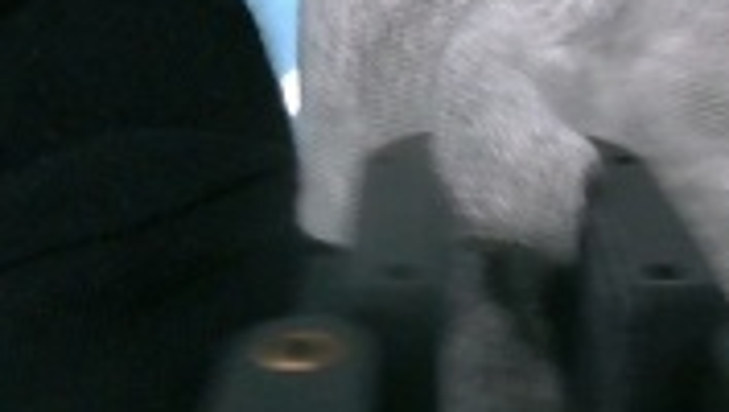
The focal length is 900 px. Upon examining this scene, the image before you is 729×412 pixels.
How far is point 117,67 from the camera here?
0.12 metres

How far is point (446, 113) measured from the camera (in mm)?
98

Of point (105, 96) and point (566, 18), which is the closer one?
point (566, 18)

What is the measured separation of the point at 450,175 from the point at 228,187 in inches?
1.34

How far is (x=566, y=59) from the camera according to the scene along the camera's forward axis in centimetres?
10.0

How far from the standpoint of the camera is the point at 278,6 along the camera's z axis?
134 mm

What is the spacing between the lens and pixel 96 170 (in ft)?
0.38

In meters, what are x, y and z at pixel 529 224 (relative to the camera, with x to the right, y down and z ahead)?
(0.017, 0.002, 0.093)

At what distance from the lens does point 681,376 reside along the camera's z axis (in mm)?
77

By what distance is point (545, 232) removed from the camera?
9.3cm

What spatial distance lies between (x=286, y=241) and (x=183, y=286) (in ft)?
0.06

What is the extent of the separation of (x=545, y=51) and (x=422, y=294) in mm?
36

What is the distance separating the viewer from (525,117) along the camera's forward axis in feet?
0.31

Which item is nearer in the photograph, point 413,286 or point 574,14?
point 413,286

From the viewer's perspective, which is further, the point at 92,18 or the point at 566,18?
the point at 92,18

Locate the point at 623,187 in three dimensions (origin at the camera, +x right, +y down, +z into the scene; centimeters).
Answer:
(2.7, -0.2, 9.1)
